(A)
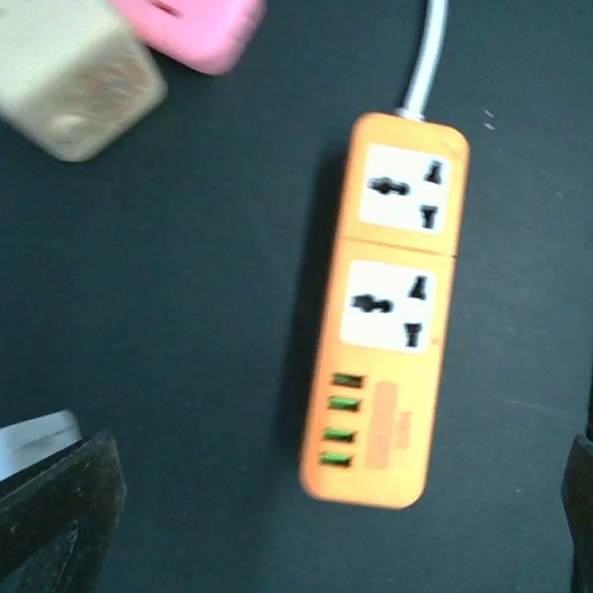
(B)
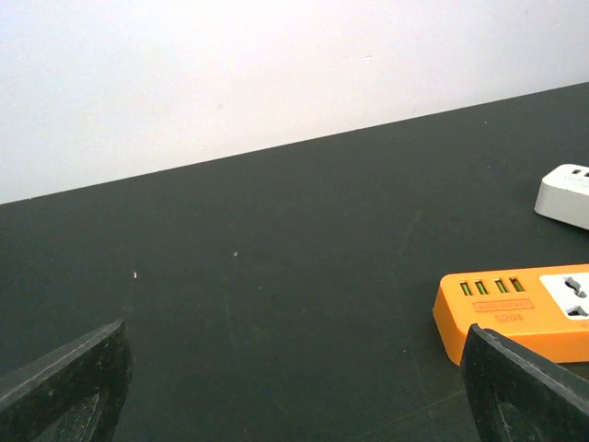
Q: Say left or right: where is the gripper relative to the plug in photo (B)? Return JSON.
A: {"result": "left"}
